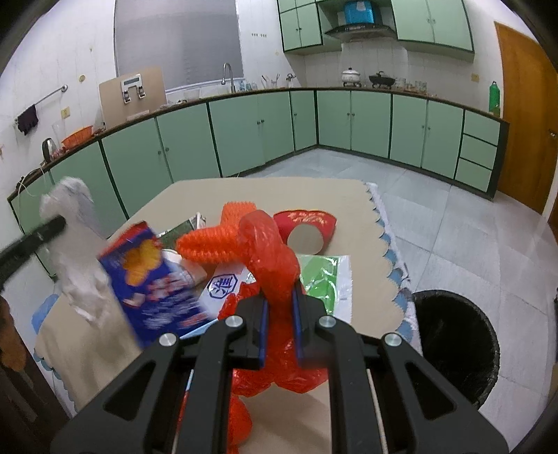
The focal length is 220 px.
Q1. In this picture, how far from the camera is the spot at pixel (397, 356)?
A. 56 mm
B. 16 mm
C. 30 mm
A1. A.

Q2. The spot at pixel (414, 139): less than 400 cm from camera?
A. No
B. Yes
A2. B.

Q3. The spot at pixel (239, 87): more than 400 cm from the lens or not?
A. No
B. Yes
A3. A.

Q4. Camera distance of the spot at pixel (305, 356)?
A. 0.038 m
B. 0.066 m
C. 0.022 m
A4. B.

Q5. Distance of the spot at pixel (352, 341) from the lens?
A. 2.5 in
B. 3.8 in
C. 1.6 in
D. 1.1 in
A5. A.

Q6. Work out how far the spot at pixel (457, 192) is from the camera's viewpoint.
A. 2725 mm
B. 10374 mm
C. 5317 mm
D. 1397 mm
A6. D.

